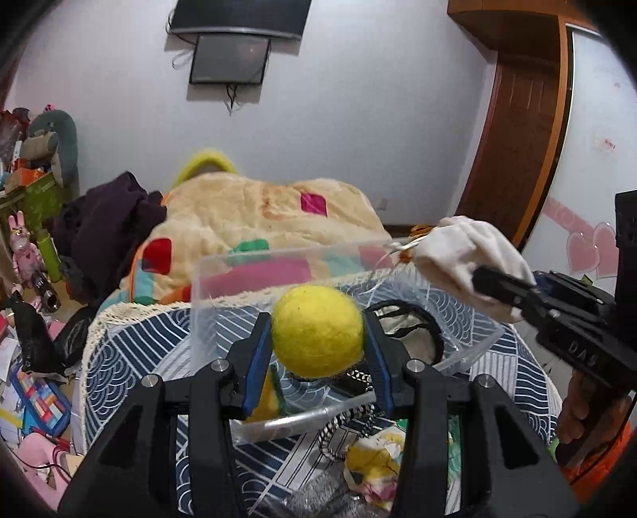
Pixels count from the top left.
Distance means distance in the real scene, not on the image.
distance the spot at pixel (216,400) and the spot at pixel (330,69)
Reply in plain English. That's roughly 159.8 centimeters.
What is the true 3D distance from the spot at pixel (205,143) to the spot at pixel (315,65)? Reply in plain English. I get 78.6 centimeters.
Check whether the distance from the camera to the spot at pixel (348,158) exceeds 80 centimeters. Write 1 for yes and 0 for no. 1
Is the camera more than 90 centimeters away from the spot at pixel (315,65)? Write 1 for yes and 0 for no. 1
Depth of the spot at pixel (216,400) from the viewer? Reply in plain English. It's about 6.0 centimeters away.
How far does the spot at pixel (330,69) lie from the point of view of this shot? Reply in plain English. About 114.5 centimeters from the camera.
Where along the depth axis is the spot at pixel (460,193), counting from the camera? Reply in plain English. Close to 203.3 centimeters.
Which of the spot at pixel (367,173) and the spot at pixel (205,143) is at the front, depth-wise? Reply in plain English. The spot at pixel (205,143) is closer to the camera.
